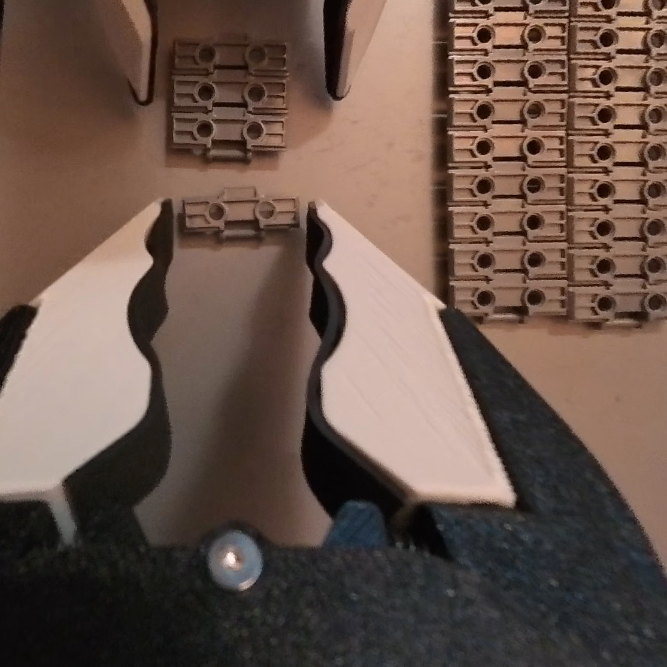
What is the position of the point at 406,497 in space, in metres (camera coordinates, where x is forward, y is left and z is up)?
(0.071, -0.008, -0.020)

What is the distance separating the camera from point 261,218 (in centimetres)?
15.2

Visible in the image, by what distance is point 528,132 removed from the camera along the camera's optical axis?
0.16m

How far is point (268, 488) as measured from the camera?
0.17 meters

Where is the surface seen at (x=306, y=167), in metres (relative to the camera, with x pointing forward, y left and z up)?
(0.156, 0.010, 0.056)

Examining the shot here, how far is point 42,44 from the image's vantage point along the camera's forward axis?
13.2 centimetres

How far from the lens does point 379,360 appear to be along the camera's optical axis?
0.284 ft

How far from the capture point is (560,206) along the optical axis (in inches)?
6.52

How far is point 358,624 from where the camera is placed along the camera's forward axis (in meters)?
0.05

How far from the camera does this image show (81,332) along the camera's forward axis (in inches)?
3.20

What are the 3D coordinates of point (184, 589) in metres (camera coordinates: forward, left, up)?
(0.053, 0.016, -0.026)

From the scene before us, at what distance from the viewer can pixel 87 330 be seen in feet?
0.27
